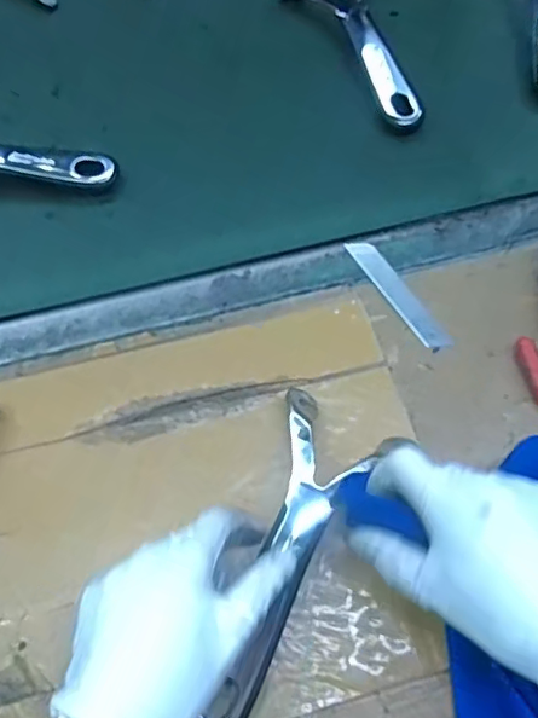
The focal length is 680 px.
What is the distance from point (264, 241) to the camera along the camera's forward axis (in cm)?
52.0

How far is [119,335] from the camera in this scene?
1.573 feet

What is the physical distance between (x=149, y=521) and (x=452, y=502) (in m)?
0.193

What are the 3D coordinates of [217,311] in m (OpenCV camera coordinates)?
(-0.038, -0.035, 0.487)

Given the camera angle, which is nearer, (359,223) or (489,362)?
(489,362)

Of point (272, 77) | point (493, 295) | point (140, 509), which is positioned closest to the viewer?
point (140, 509)

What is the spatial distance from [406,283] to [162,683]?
0.308 m

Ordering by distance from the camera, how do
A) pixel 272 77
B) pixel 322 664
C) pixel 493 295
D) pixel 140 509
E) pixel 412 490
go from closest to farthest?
pixel 412 490 < pixel 322 664 < pixel 140 509 < pixel 493 295 < pixel 272 77

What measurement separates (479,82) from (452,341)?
244 millimetres

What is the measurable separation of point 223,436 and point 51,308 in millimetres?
159

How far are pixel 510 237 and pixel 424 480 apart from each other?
9.65 inches

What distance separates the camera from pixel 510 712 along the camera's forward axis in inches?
14.47

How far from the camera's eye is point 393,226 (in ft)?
1.696

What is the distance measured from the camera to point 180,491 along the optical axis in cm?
43.9

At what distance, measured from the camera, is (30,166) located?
1.739 ft

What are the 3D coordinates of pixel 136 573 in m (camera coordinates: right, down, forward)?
(-0.069, 0.110, 0.356)

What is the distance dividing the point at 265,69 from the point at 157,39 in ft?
0.356

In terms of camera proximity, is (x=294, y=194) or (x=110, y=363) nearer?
(x=110, y=363)

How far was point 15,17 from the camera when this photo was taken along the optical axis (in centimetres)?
61.2

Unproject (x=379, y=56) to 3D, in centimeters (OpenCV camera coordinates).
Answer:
(9.6, -26.5, 58.0)

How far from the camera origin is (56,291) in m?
0.491

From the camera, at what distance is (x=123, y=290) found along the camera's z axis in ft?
1.625
